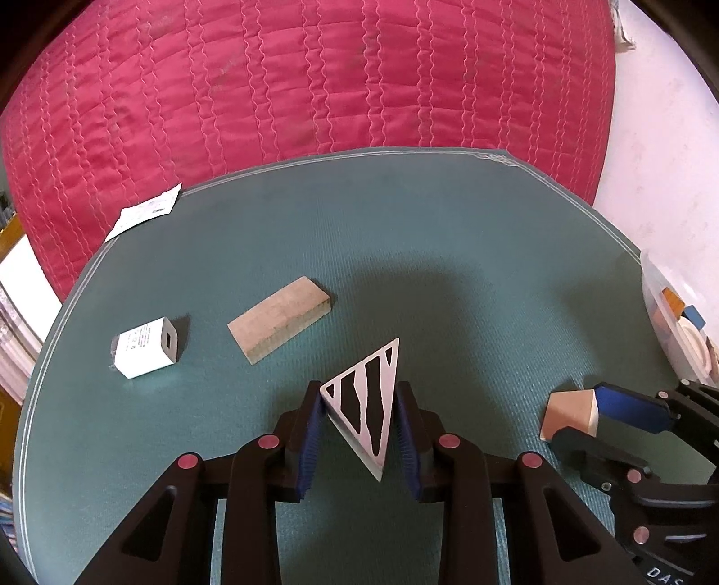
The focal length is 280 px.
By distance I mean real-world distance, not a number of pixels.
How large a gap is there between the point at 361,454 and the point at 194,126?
543mm

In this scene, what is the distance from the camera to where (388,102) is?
1.415 feet

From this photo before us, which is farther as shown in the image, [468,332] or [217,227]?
[217,227]

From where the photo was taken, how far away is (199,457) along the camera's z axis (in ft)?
0.21

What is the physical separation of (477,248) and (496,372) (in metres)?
0.12

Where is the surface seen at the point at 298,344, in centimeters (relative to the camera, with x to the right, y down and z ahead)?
(-3.6, 3.0, 15.6)

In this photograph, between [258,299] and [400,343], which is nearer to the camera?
[400,343]

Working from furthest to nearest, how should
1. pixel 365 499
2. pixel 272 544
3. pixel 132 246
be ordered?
1. pixel 132 246
2. pixel 365 499
3. pixel 272 544

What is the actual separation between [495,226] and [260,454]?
0.27 metres

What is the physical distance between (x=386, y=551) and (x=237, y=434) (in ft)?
0.30

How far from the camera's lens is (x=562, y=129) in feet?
1.60

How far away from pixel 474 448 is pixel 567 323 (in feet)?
0.47

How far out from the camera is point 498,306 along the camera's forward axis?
0.17 meters

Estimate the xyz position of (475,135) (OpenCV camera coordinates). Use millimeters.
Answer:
(246, -345, 495)

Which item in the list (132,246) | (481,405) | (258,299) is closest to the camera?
(481,405)

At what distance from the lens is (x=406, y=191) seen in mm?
305

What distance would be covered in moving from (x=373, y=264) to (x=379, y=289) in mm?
28

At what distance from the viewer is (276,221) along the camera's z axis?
10.54 inches

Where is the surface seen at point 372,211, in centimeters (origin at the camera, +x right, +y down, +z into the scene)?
(1.2, -8.1, 27.0)

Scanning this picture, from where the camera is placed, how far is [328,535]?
0.269 ft

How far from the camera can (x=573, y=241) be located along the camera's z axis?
0.763ft

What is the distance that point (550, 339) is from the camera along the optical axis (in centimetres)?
14.7

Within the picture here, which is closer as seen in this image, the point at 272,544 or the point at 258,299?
the point at 272,544
